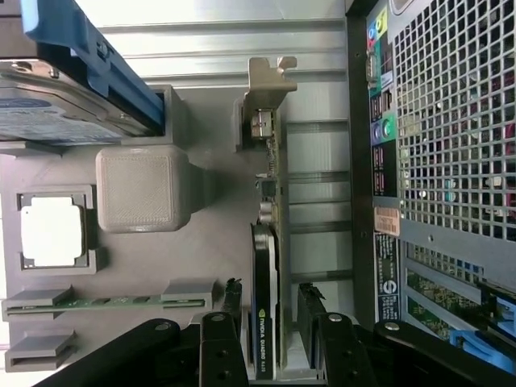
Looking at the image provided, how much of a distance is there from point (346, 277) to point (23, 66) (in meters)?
0.24

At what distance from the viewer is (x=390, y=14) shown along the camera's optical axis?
195 mm

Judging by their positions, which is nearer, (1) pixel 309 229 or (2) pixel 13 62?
(2) pixel 13 62

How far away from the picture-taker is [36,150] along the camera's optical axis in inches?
8.40

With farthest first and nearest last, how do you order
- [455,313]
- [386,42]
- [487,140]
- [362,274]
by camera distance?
[362,274] > [386,42] > [455,313] > [487,140]

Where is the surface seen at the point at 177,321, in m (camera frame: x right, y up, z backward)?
(-0.061, -0.095, -0.242)

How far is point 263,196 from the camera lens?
0.18 meters

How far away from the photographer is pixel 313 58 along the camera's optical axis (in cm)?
24.9

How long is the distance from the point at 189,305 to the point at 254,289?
0.238 ft

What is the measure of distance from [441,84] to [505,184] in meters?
0.06

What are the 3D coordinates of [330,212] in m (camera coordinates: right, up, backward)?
(0.058, -0.012, -0.253)

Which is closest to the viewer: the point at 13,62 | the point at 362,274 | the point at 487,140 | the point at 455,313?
the point at 13,62

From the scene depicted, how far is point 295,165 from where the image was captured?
0.25 m

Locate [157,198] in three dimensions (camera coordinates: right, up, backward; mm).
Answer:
(-32, 0, -103)

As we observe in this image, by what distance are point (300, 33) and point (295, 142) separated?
8.6 cm

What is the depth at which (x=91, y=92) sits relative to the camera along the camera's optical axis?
11.8 cm

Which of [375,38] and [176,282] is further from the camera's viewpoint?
[176,282]

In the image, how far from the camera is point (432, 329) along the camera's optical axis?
194 millimetres

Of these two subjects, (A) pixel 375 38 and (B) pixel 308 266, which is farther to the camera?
(B) pixel 308 266

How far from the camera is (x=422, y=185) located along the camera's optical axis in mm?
172

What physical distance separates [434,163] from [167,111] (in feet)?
0.52

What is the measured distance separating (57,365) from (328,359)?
0.732ft

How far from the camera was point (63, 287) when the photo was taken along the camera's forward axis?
24.0 cm
